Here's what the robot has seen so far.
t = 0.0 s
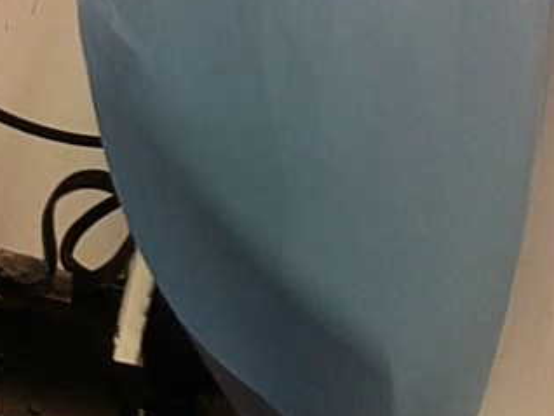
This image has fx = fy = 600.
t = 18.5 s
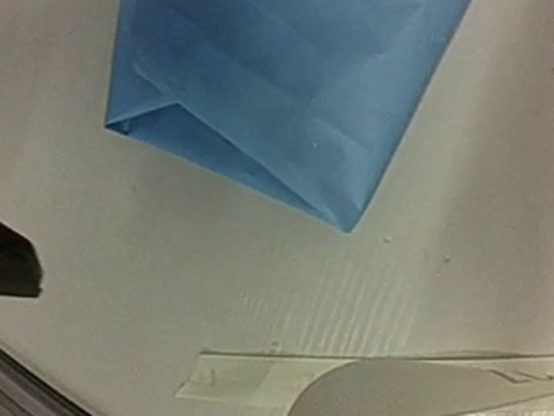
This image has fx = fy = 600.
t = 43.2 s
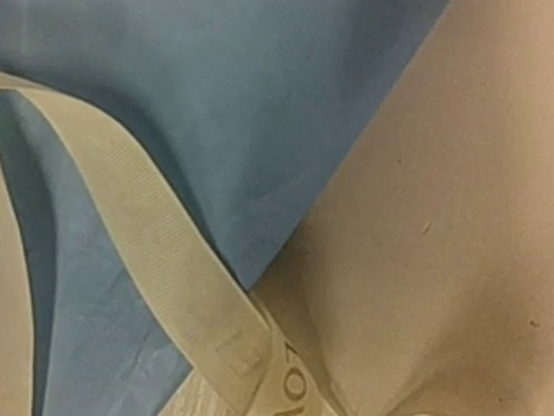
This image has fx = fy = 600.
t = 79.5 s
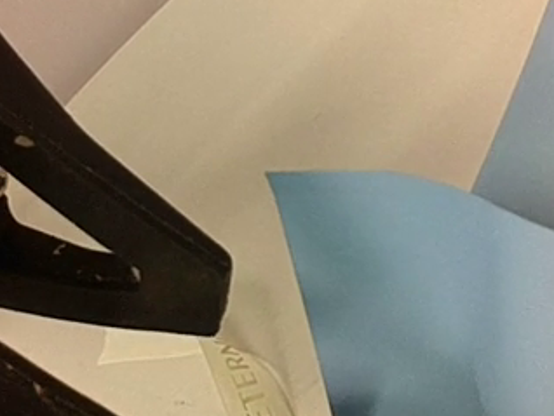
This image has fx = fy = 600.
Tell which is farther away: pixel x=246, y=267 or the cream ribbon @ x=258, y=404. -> pixel x=246, y=267
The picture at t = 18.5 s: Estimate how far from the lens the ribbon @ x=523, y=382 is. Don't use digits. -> twenty-three centimetres
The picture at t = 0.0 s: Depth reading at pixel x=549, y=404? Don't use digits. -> nineteen centimetres
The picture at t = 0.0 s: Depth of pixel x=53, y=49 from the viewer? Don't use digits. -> fifty centimetres
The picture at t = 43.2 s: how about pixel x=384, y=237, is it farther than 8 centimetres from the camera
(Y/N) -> Y
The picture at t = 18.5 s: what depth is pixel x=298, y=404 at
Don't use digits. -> twenty-seven centimetres
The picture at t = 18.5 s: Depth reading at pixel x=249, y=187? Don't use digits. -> twenty-nine centimetres
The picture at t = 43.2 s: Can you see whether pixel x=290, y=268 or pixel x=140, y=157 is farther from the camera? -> pixel x=290, y=268
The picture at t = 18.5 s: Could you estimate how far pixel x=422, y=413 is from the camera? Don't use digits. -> twenty-five centimetres
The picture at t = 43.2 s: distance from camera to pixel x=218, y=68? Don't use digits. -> sixteen centimetres
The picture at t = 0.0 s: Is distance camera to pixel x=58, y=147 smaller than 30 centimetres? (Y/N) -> N
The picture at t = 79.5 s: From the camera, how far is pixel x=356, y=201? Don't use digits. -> eight centimetres
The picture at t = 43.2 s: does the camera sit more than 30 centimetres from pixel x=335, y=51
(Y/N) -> N
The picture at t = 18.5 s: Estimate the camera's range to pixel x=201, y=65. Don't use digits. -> twenty-six centimetres
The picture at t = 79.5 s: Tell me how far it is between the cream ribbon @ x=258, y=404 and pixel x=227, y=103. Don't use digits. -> twenty-one centimetres
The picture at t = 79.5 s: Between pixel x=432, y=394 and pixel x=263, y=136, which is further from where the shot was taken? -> pixel x=263, y=136
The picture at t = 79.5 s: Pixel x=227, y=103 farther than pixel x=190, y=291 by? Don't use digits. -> twenty-eight centimetres
